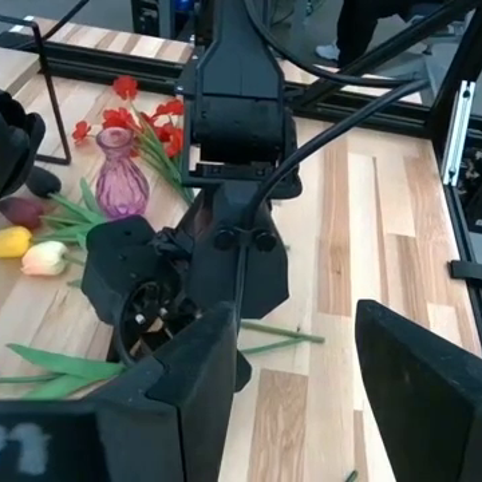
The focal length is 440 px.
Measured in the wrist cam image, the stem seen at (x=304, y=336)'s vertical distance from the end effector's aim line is 18.5 cm down.
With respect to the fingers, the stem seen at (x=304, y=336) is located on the right.
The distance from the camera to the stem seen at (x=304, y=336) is 44.5 cm.
